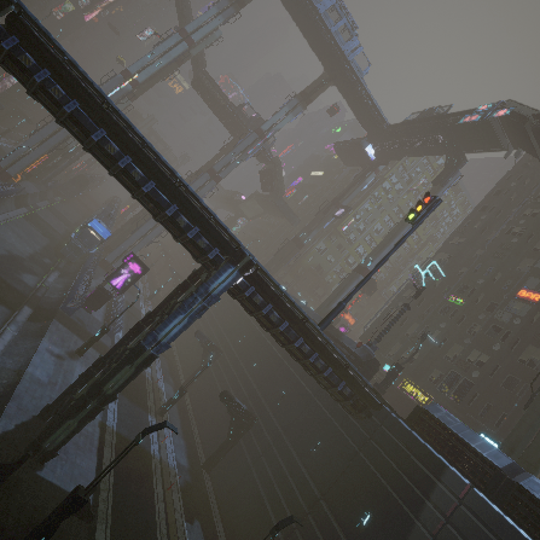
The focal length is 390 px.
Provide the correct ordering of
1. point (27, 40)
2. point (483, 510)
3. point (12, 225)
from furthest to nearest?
point (12, 225) > point (483, 510) > point (27, 40)

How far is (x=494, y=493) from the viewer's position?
1703 centimetres

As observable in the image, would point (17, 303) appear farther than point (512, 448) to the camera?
Yes

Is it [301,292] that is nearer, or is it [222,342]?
[222,342]

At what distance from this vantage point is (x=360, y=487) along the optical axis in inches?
842

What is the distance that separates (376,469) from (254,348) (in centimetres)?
1897

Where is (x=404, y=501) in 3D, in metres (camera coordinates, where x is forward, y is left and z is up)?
(19.13, -6.55, -10.96)

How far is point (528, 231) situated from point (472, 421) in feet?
67.8

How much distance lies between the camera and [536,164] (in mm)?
44053

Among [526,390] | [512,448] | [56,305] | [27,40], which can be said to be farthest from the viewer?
[56,305]

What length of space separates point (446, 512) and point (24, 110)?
294ft

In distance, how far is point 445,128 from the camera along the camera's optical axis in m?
43.3

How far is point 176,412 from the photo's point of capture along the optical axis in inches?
1364

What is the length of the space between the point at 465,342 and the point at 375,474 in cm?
2021

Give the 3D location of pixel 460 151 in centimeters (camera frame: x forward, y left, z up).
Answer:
(4372, -2352, 1456)

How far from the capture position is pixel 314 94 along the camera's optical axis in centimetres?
5519

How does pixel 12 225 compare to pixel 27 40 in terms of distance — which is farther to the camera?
pixel 12 225

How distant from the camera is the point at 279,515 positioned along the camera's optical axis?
2356 centimetres

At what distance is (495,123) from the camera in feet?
123

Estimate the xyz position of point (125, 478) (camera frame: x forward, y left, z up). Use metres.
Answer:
(21.95, 7.13, -10.43)

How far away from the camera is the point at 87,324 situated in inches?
1341

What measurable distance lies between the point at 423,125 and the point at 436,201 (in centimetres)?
3088

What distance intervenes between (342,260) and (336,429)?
53693mm
